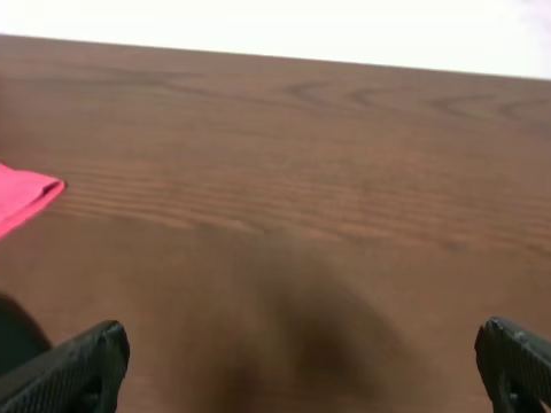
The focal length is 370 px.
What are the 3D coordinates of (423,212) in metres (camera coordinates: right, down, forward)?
(0.144, 0.006, 0.353)

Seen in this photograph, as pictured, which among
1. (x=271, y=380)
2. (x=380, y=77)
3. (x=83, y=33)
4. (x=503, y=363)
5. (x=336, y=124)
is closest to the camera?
(x=503, y=363)

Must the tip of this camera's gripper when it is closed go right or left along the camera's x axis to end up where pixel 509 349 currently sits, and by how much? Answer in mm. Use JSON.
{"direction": "right", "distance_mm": 45}

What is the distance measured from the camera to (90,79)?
0.522m

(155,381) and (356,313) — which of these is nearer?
(155,381)

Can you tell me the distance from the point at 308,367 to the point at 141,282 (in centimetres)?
14.5

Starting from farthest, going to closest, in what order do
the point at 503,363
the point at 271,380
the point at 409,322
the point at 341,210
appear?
the point at 341,210
the point at 409,322
the point at 271,380
the point at 503,363

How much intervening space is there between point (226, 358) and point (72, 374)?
19.7cm

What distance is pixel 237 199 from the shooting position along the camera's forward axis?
1.199 feet

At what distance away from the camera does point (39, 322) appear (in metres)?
0.280

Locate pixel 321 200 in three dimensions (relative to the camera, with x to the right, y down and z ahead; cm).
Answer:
(4.6, -0.6, 36.4)

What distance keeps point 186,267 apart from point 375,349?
0.161 metres

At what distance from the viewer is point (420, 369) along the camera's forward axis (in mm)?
251

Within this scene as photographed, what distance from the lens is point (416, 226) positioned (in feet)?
1.120

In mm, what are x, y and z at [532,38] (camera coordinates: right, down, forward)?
(375, -246, 512)

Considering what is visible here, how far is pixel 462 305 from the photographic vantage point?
0.285 meters

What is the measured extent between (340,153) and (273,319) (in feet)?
0.695

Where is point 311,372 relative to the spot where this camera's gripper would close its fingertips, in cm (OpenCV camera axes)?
(1.9, 8.0, 15.8)

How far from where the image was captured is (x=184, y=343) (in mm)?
268

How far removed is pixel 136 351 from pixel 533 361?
254 mm

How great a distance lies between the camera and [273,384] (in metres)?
0.248

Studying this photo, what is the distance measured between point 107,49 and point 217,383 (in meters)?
0.534

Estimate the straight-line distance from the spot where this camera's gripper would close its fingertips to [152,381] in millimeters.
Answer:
196

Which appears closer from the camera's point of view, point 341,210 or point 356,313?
point 356,313

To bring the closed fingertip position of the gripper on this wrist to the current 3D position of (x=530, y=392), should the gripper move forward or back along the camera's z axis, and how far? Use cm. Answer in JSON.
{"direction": "back", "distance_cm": 2.2}

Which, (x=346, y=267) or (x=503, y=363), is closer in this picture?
(x=503, y=363)

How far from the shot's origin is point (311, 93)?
1.654ft
